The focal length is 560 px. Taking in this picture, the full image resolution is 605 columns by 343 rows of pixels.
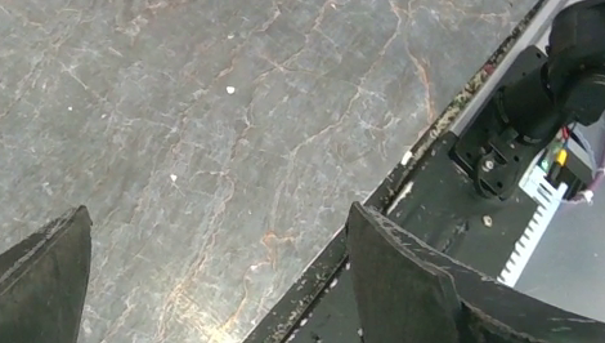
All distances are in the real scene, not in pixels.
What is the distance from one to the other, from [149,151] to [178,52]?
0.323ft

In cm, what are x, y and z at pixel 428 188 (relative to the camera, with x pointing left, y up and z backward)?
(-11.1, -1.5, -52.6)

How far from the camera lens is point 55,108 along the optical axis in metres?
0.408

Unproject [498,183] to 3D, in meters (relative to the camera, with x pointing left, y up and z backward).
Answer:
(-0.182, -0.011, -0.553)

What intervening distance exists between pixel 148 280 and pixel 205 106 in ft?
0.502

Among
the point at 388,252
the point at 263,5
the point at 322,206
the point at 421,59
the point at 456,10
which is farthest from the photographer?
the point at 456,10

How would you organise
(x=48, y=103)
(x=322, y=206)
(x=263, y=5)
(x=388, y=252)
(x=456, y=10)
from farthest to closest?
(x=456, y=10) → (x=263, y=5) → (x=322, y=206) → (x=48, y=103) → (x=388, y=252)

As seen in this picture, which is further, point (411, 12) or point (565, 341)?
point (411, 12)

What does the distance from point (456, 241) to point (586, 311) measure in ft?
0.464

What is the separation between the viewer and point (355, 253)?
0.144 m

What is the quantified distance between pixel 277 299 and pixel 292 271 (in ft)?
0.086

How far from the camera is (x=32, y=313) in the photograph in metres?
0.097

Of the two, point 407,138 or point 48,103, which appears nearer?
point 48,103

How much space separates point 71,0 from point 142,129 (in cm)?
13.1

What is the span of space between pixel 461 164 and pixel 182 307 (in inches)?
11.76

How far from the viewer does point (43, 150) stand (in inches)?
15.51

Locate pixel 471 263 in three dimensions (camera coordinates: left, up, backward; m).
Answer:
(-0.145, -0.080, -0.513)

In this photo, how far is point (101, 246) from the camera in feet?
1.272

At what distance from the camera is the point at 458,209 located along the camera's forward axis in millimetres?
530

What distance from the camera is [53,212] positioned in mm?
382

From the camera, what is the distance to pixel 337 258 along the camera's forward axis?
465 millimetres

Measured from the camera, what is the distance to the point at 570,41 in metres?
0.488

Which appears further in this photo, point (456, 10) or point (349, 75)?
point (456, 10)
